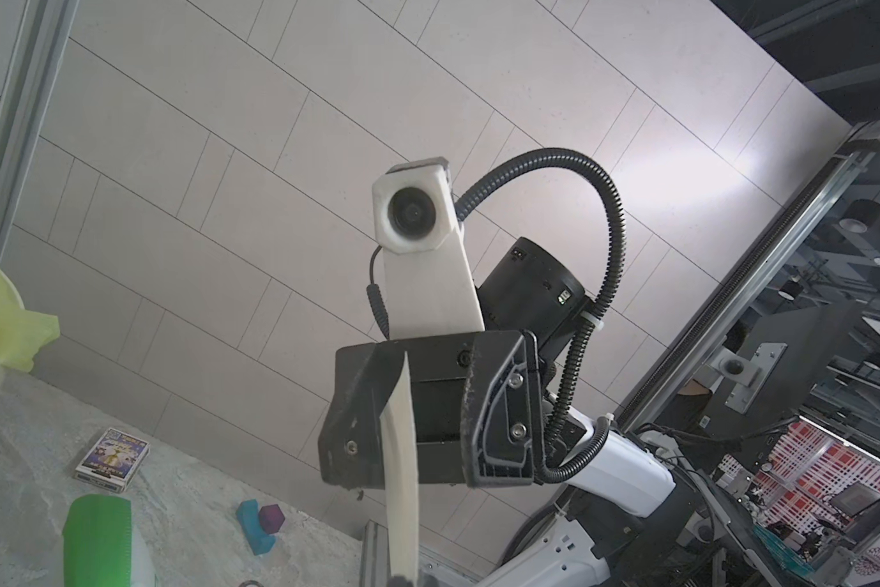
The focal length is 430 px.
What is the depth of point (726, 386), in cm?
70.5
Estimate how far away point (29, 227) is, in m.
0.63
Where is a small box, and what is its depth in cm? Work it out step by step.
Pixel: (108, 467)
Edge pixels: (97, 485), (127, 433)
Apparent size = √((127 − 97)² + (485 − 433)²) = 60 px
Physical size ≈ 8.1 cm
Distance from the camera = focal length × physical size / apparent size = 430 × 8.1 / 60 = 58.0 cm
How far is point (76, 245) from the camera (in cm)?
63.9
